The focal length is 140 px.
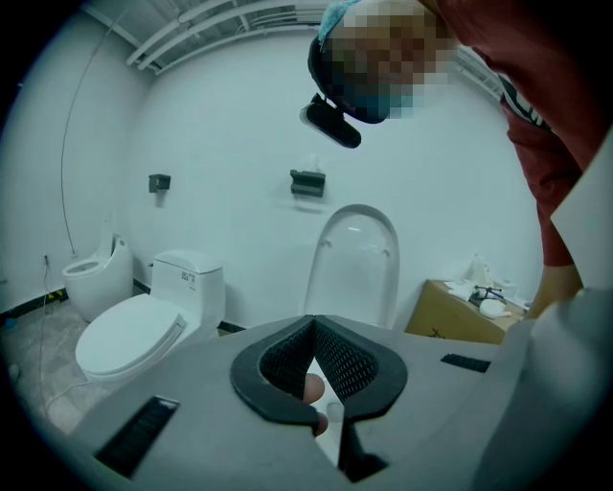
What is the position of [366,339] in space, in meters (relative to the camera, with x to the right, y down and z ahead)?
(0.031, 0.054, 0.070)

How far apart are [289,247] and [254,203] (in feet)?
1.005

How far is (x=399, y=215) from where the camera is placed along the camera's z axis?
69.5 cm

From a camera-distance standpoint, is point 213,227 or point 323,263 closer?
point 323,263

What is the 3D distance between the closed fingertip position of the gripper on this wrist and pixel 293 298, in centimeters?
75.0

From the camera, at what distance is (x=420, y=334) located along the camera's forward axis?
0.649 m

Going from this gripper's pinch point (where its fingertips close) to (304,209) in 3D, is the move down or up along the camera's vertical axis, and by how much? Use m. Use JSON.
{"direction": "up", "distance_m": 0.228}

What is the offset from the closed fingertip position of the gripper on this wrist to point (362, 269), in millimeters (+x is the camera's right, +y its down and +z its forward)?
(196, 51, 439)

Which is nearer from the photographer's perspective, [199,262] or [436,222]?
[199,262]

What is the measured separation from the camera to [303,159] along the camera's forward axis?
0.685 meters

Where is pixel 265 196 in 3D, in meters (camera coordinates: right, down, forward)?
(-0.238, -0.251, 0.725)

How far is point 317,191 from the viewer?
0.644 metres

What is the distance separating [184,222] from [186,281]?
0.508m

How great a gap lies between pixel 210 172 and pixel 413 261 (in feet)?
4.281

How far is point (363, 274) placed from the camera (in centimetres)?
54.9

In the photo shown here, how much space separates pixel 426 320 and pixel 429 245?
440 millimetres

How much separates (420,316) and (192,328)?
117.3 cm

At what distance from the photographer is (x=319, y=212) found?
2.371 feet

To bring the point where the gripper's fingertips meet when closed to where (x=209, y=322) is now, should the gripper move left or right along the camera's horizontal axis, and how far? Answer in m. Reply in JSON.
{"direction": "left", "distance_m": 0.465}

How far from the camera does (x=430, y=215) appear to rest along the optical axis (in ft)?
2.232

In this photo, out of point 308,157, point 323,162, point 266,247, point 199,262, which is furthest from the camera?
point 266,247

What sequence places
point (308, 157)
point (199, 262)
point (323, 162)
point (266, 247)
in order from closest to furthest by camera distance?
point (199, 262) < point (308, 157) < point (323, 162) < point (266, 247)

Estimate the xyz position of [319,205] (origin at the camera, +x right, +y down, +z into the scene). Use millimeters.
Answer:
(43, -192, 718)

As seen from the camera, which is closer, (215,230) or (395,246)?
(395,246)

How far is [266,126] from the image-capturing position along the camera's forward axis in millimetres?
661

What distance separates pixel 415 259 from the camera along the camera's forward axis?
0.724 metres

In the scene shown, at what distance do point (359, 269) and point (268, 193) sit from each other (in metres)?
0.581
